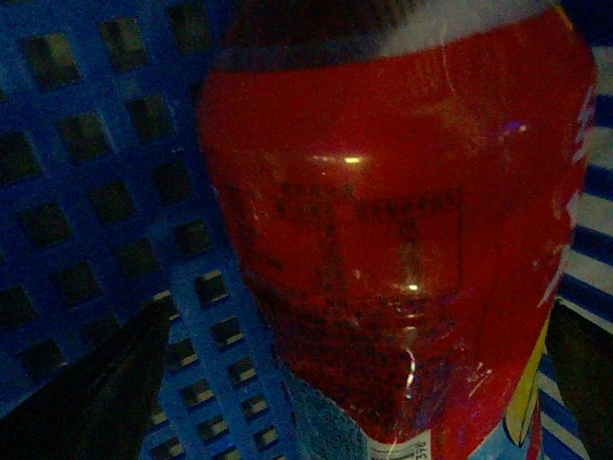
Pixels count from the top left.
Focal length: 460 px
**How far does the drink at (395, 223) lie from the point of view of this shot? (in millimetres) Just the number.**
60

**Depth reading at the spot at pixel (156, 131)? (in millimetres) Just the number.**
93

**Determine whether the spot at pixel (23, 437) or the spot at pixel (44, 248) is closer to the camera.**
spot at pixel (23, 437)

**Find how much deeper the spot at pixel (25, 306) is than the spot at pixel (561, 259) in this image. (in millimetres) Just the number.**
21

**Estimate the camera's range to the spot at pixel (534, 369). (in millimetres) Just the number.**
89

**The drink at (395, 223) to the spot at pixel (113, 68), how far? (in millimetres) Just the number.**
61

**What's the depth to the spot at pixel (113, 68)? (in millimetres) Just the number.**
85

